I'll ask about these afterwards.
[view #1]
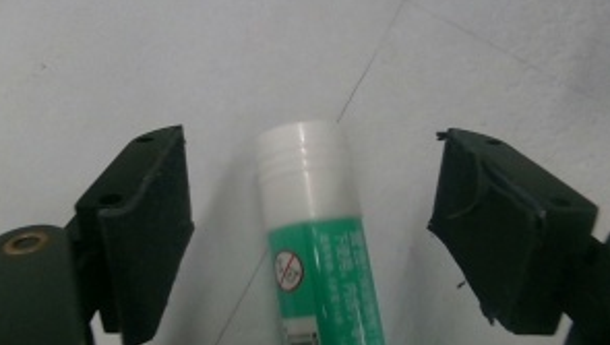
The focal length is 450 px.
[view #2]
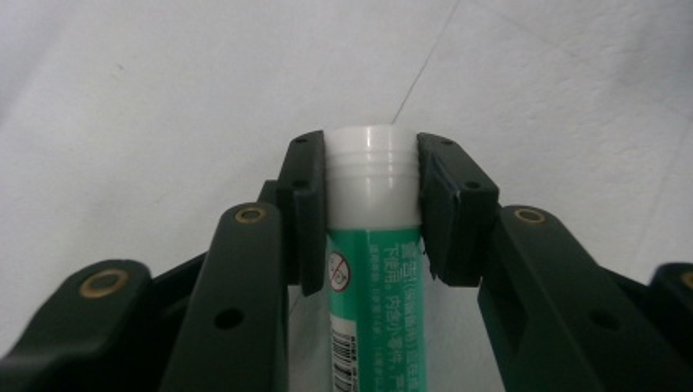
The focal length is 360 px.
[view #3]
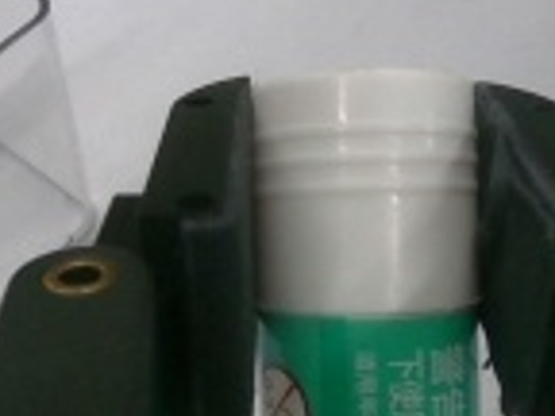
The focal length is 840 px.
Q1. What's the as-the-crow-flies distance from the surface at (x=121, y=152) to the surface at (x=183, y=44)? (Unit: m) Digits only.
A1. 0.050

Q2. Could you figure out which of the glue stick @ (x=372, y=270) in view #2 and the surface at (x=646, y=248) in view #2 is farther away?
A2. surface at (x=646, y=248) in view #2

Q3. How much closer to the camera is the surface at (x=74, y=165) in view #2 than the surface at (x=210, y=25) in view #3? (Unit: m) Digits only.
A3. 0.189

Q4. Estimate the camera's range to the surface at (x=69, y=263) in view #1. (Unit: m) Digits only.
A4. 0.068

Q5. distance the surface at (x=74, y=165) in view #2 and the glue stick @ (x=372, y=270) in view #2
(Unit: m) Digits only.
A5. 0.099

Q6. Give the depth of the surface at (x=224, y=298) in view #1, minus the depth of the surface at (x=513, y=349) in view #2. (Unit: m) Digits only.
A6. 0.056

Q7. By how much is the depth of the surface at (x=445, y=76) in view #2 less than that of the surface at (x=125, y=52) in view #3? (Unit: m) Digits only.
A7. 0.167

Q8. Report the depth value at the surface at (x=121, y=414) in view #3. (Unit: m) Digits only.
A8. 0.061

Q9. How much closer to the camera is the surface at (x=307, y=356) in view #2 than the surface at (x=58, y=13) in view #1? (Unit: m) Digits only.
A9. 0.033

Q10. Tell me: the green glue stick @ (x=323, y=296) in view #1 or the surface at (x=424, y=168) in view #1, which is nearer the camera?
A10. green glue stick @ (x=323, y=296) in view #1

